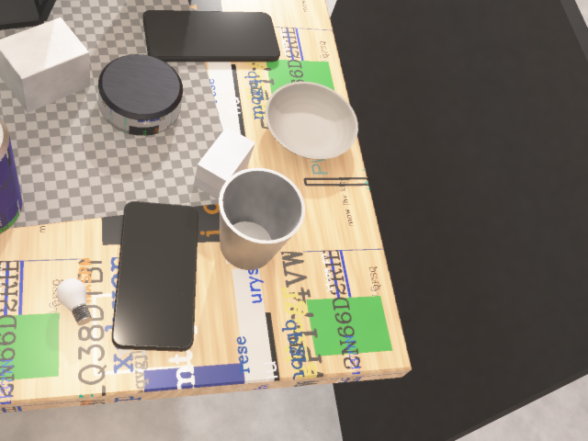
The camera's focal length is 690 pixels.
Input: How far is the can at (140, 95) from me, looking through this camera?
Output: 69.1 cm.
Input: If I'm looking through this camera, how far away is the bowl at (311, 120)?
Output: 76.8 cm.
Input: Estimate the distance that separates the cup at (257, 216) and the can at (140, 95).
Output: 17.1 cm.
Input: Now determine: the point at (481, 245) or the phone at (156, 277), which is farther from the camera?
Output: The point at (481, 245).
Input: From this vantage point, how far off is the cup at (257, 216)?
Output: 67.8 cm.
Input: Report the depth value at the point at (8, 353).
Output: 57.5 cm.
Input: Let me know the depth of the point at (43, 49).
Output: 66.9 cm.
